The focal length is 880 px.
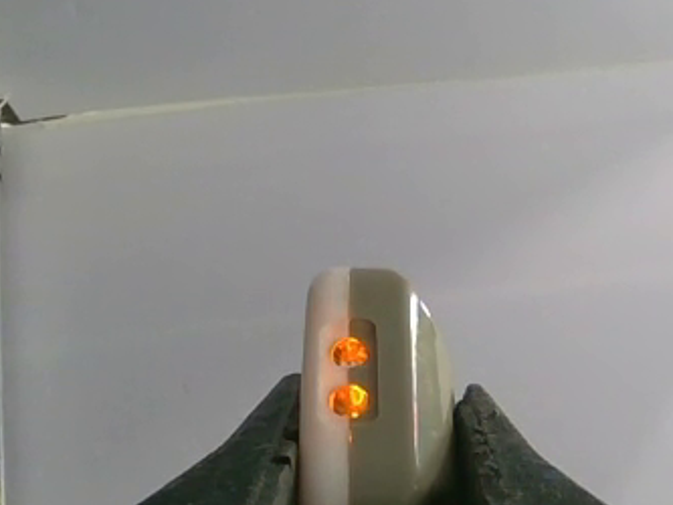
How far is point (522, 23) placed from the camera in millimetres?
856

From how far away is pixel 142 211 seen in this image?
91.8cm

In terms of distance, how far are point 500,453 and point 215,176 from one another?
838 millimetres

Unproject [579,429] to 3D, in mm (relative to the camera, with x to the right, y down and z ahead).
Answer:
(230, 168, 807)

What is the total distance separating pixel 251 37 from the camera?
2.796 feet

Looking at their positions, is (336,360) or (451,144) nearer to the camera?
(336,360)

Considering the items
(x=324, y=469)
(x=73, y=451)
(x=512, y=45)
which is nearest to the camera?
(x=324, y=469)

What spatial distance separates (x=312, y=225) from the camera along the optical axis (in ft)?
2.951

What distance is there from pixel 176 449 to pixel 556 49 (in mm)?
554

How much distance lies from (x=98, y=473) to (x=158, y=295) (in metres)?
0.180

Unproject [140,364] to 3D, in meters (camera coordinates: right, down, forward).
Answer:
(-0.189, 0.110, 0.861)

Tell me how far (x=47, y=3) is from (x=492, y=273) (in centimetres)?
47.4

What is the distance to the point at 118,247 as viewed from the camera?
0.905 m

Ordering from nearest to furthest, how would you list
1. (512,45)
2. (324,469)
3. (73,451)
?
1. (324,469)
2. (73,451)
3. (512,45)

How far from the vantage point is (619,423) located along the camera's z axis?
806 mm

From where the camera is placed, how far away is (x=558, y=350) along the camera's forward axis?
83.5 cm

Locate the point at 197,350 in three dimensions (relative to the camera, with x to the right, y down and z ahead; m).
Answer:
(-0.135, 0.096, 0.862)

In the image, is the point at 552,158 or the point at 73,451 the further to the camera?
the point at 552,158

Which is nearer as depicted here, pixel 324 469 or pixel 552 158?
pixel 324 469

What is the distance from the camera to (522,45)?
89.5 cm

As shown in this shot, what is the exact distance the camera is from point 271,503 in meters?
0.098

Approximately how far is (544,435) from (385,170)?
0.315 meters

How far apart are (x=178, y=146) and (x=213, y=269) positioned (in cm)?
14.5
